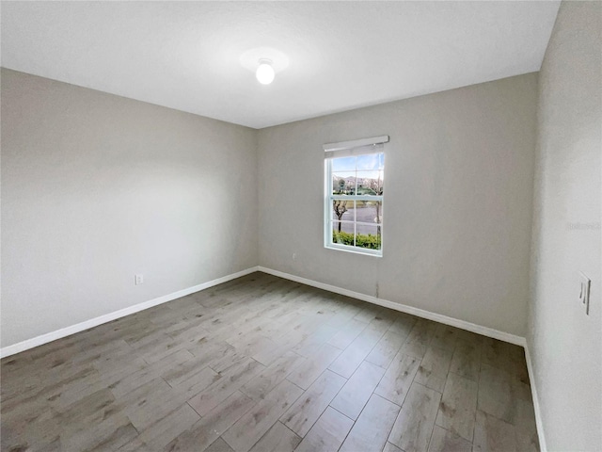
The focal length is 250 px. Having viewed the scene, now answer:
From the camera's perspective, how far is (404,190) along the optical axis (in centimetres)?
301

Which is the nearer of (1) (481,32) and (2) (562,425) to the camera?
(2) (562,425)

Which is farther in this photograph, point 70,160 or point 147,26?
point 70,160

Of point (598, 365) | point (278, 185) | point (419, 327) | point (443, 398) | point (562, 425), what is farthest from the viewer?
point (278, 185)

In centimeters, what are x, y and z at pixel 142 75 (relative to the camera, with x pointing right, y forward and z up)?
(-149, 239, 141)

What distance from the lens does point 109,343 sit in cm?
249

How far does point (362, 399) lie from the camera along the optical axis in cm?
181

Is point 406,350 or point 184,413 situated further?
point 406,350

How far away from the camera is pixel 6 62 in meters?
2.12

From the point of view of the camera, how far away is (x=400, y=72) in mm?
2314

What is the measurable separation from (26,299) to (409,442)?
11.2 ft

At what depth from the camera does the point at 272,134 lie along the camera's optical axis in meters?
4.30

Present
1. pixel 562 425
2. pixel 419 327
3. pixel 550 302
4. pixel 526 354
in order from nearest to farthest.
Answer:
pixel 562 425
pixel 550 302
pixel 526 354
pixel 419 327

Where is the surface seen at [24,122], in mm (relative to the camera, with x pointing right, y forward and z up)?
(-2506, 2309, 935)

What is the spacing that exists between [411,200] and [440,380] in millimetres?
1815

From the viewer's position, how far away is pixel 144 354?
91.7 inches

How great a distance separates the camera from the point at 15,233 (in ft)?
7.61

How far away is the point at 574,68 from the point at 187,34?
7.25ft

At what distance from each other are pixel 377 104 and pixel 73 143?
133 inches

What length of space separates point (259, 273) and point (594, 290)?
13.6 ft

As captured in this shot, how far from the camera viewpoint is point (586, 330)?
0.92m

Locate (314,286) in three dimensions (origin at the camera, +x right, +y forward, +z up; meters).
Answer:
(0.21, 3.96, -0.95)

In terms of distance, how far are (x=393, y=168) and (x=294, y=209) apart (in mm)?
1678
